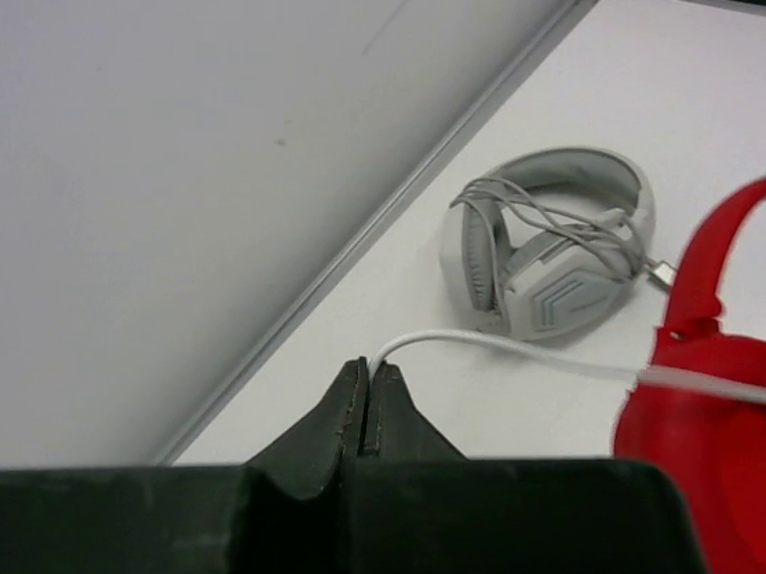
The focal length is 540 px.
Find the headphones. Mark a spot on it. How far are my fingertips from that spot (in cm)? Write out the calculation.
Where the fingertips would meet: pixel (374, 374), depth ≈ 14.9 cm
Headphones: pixel (549, 287), depth ≈ 43.1 cm
Ahead = object depth − fingertip depth = 43.1 − 14.9 = 28.2 cm
Right of the fingertips ≈ 12.6 cm
Down from the fingertips ≈ -3.5 cm
Straight-line distance = √(ahead² + right² + down²) = √(28.2² + 12.6² + (-3.5)²) = 31.1 cm
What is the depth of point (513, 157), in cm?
61.0
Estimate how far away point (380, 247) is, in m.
0.622
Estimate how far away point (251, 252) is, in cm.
59.6
